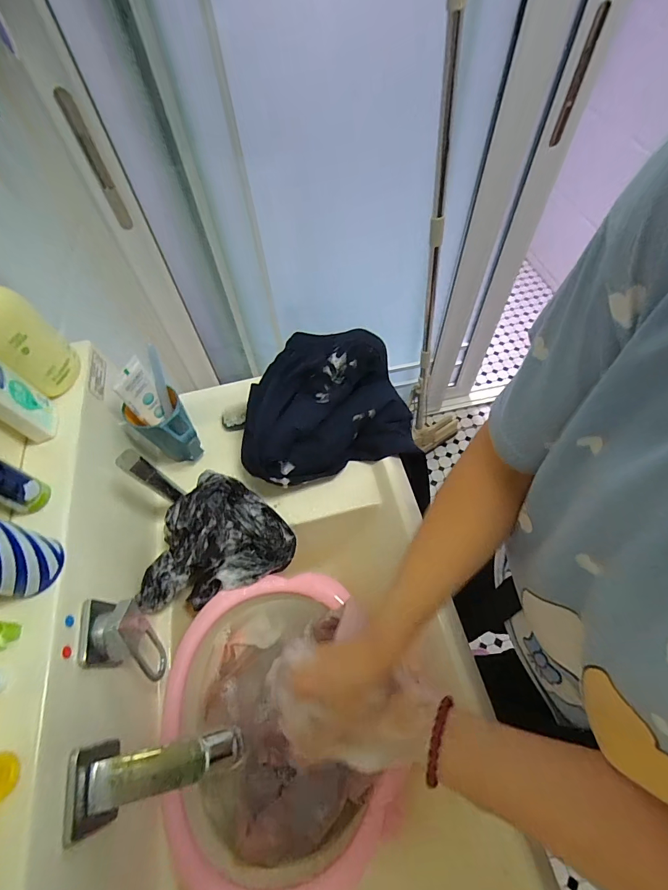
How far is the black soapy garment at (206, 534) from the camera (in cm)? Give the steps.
Endpoints: (258, 496), (142, 613)
True size ≈ 21.2 cm
Apparent size = sqrt((258 - 142)^2 + (613 - 496)^2) = 165 px
Focal length ≈ 390 px
Distance = focal length * true size / apparent size = 390 * 21.2 / 165 = 50.1 cm
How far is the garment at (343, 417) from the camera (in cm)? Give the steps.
Endpoints: (240, 454), (422, 454)
True size ≈ 27.4 cm
Apparent size = 422 - 240 = 182 px
Distance = focal length * true size / apparent size = 390 * 27.4 / 182 = 58.7 cm
